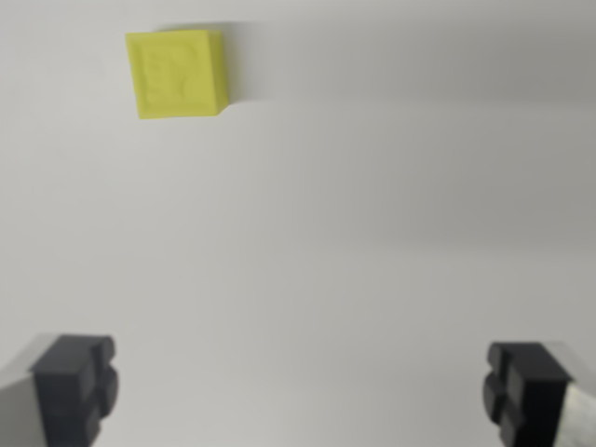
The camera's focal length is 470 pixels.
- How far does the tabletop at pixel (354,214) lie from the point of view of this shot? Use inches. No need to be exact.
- 15 in
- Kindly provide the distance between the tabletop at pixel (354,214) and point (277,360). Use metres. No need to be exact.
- 0.16 m
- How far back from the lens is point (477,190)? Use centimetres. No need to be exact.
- 39 cm
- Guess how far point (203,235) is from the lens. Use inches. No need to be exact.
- 16 in
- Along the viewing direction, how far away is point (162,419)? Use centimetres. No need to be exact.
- 46 cm
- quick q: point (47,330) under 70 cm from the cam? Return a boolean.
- true
